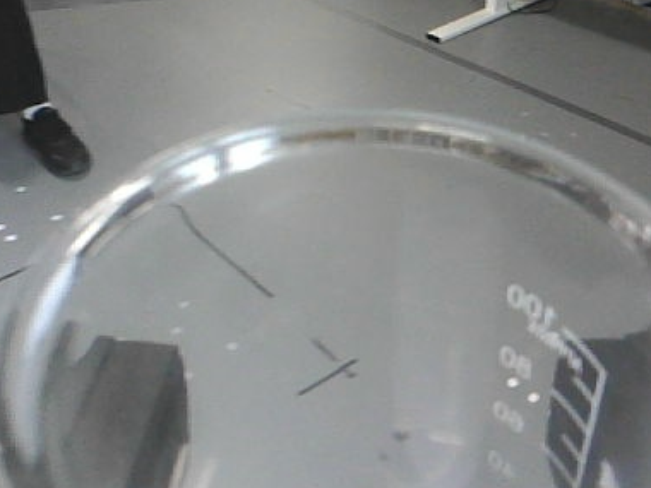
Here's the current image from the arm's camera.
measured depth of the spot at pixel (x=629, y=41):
2692 mm.
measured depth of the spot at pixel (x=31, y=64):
2025 mm.
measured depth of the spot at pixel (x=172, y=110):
2354 mm.
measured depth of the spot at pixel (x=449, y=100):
2382 mm.
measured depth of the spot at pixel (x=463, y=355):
105 mm.
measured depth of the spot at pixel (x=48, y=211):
1968 mm.
